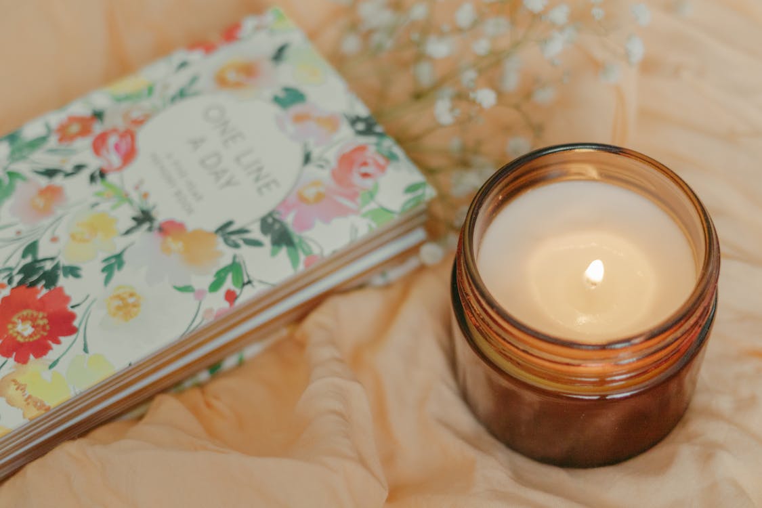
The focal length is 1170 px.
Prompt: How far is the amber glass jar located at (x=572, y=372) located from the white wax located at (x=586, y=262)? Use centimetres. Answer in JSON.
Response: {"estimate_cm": 5.2}

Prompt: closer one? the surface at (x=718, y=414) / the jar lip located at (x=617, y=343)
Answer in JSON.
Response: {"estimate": "jar lip located at (x=617, y=343)"}

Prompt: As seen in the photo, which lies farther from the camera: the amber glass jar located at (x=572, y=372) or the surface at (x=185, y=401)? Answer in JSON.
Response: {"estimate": "surface at (x=185, y=401)"}

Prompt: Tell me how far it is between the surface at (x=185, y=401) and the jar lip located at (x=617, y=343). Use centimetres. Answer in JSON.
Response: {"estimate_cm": 16.4}

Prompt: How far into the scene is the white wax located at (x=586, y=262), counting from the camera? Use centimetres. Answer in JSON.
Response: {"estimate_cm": 38.9}

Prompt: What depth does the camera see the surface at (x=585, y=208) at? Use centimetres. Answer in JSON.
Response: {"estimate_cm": 39.5}

